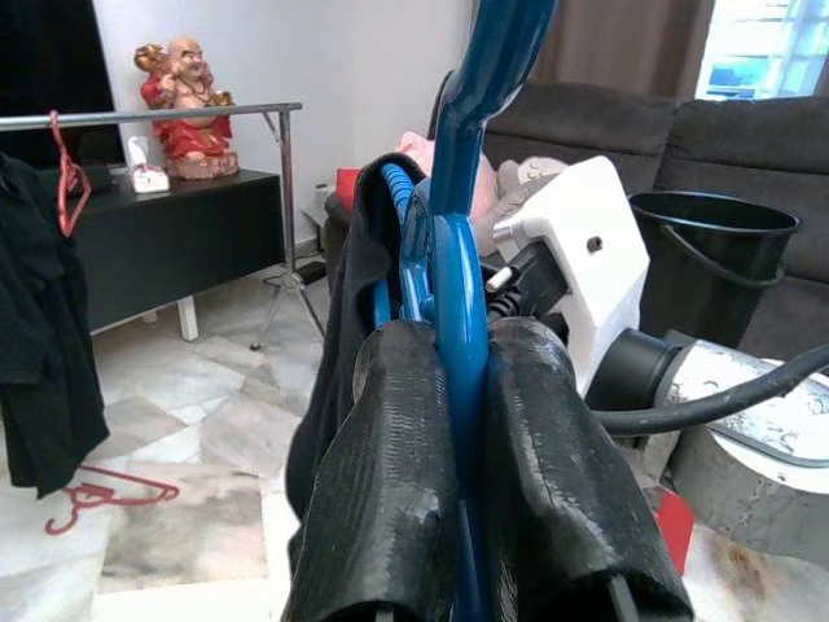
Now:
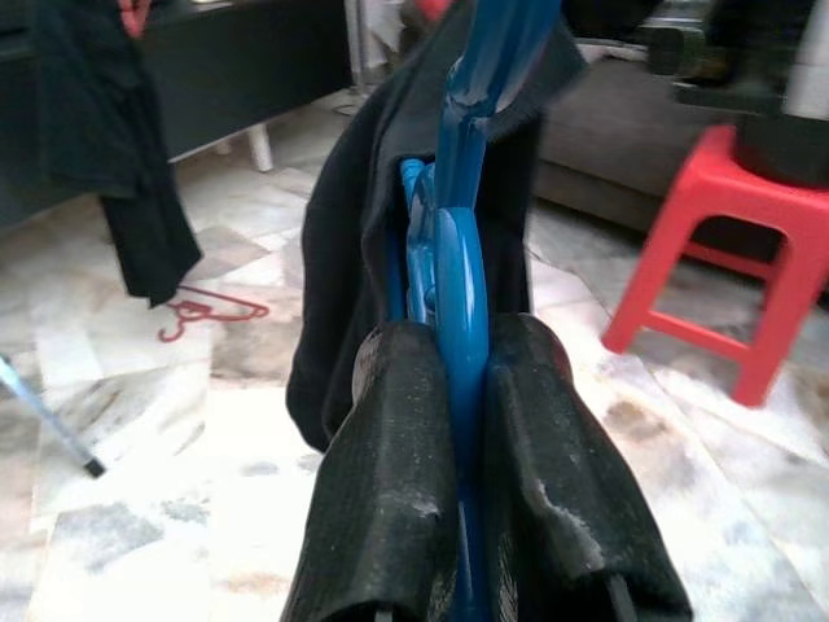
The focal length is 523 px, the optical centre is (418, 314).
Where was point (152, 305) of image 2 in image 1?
[40, 495]
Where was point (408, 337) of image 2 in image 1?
on the gripper
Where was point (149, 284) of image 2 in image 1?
[40, 470]
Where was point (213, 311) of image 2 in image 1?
[115, 494]
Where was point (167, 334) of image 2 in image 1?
[56, 525]
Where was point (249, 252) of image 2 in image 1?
[164, 425]
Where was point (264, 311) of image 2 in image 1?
[174, 492]
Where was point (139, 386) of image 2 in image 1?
[8, 594]
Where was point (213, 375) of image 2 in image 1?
[104, 573]
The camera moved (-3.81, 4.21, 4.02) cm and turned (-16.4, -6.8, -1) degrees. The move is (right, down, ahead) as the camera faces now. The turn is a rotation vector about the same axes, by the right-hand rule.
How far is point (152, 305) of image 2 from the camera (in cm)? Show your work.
In image 1: (40, 495)
Lens distortion: small
Without the rotation = (40, 495) rotated by (16.4, 6.8, 1) degrees = (142, 326)
Disparity in y = 326 - 305 = 21 px
Pixels from centre = 326 - 314 = 12 px
Depth = (focal length · move down - pixels from centre · move ahead) / disparity = (523 · 4.21 - 12 · 4.02) / 21 = (2201.83 - 48.24) / 21 = 2153.59 / 21 = 102.6 cm
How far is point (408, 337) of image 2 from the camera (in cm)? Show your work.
In image 1: it moves with the camera, so can't triangulate
Estimated depth ≈ 8.5 cm
